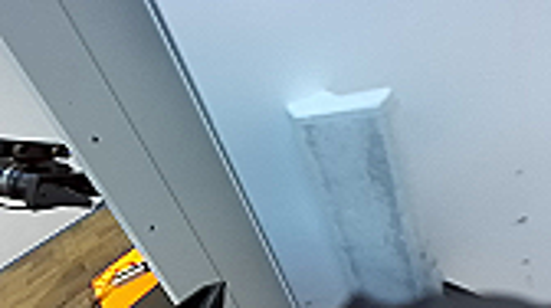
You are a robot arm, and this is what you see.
Question: Tell me if the surface at column 40, row 286 is nearer to the camera than 3.2ft. Answer yes or no.
Answer: No.

Question: Tell me if the surface at column 18, row 244 is nearer to the camera than 10ft. Answer yes or no.
Answer: Yes.

Question: Tell me if the surface at column 122, row 253 is nearer to the camera than 2.9ft. Answer yes or no.
Answer: No.

Question: Tell me if the surface at column 63, row 283 is nearer to the camera than 20ft. Answer yes or no.
Answer: Yes.

Question: Tell me if the surface at column 18, row 253 is nearer to the camera than 9ft. Answer yes or no.
Answer: Yes.

